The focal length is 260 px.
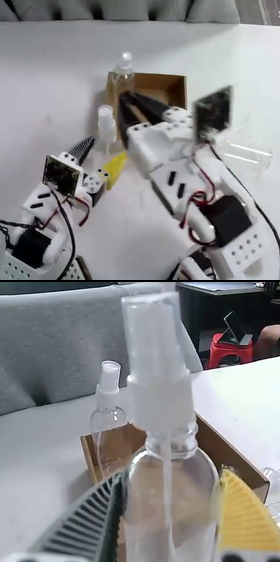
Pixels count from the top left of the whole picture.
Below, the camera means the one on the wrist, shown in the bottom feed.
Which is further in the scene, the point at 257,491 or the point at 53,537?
the point at 257,491

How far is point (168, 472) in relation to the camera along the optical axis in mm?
100

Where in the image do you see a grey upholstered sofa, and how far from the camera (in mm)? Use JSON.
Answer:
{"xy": [40, 346], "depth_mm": 415}

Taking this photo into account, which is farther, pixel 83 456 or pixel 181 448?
pixel 83 456

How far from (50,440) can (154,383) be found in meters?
0.379

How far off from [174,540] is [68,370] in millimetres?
398

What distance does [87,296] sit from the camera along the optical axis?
393 millimetres

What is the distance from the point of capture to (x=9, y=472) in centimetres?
37.7

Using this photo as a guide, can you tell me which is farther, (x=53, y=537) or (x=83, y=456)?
(x=83, y=456)

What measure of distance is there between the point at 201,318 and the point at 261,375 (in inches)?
59.29

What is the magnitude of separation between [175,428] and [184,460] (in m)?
0.015

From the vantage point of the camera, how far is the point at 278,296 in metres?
1.675

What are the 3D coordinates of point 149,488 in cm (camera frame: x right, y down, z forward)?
(0.4, 2.6, 10.4)

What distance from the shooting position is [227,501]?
99mm

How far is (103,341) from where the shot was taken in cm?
44.5

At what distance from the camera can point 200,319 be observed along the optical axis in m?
1.903

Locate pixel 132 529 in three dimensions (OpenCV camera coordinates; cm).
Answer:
(-0.3, 4.6, 11.4)

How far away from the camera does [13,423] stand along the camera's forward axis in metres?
0.491
